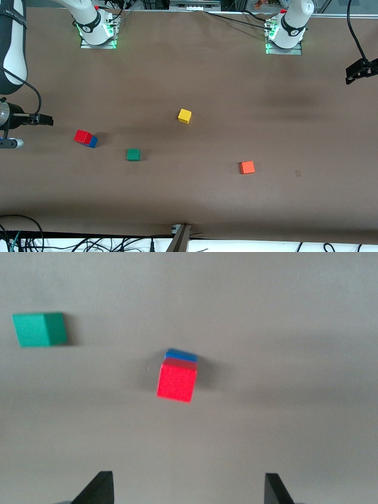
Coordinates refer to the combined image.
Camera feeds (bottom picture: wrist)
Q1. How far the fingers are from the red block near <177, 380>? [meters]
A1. 0.210 m away.

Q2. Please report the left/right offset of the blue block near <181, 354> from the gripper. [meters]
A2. Best guess: 0.031 m left.

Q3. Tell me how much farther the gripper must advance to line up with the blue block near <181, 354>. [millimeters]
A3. Around 265 mm forward.

